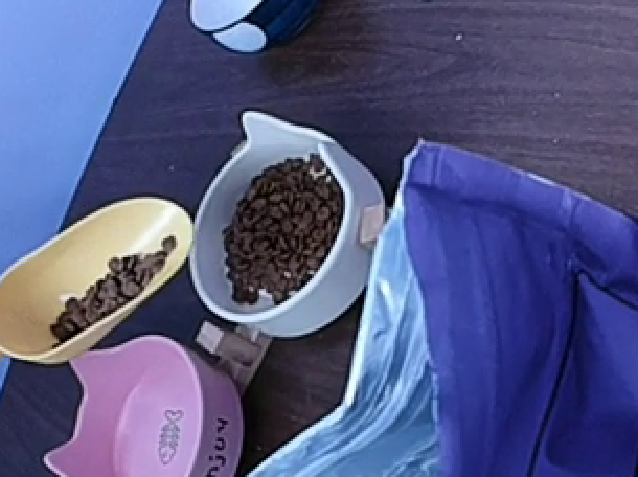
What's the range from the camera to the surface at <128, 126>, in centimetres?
67.8 cm.

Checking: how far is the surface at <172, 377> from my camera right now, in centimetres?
46.4 cm.

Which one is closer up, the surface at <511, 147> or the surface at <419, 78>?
The surface at <511, 147>.

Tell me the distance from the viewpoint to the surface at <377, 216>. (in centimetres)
38.4 cm.

